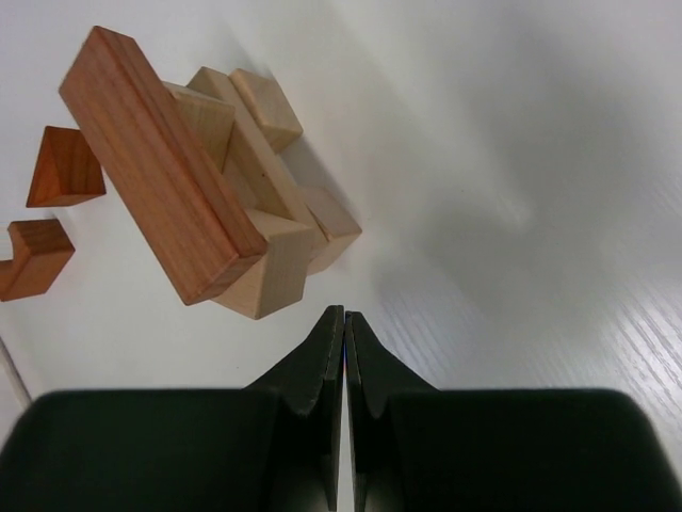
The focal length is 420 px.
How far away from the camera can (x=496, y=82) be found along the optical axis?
165 millimetres

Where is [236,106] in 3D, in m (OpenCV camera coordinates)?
(-0.047, -0.064, 0.173)

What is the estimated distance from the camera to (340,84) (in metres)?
0.193

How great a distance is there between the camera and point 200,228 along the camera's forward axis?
12.6cm

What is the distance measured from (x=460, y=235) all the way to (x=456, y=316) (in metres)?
0.036

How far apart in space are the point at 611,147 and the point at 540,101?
0.031 m

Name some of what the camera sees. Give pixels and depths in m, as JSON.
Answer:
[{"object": "triangle", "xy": [64, 168], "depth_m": 0.255}, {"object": "notched block", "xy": [32, 259], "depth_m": 0.279}]

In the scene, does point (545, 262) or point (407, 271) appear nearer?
point (545, 262)

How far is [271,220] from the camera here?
0.151m

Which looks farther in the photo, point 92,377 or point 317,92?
point 92,377

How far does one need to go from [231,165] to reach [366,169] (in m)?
0.060

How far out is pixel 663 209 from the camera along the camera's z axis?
0.484 feet

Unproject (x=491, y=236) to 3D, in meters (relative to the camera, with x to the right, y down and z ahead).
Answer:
(0.059, -0.010, 0.174)

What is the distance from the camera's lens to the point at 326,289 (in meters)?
0.213

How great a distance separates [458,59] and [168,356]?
0.240 meters

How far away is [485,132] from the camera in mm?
169

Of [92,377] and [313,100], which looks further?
[92,377]

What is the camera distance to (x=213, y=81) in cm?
17.1
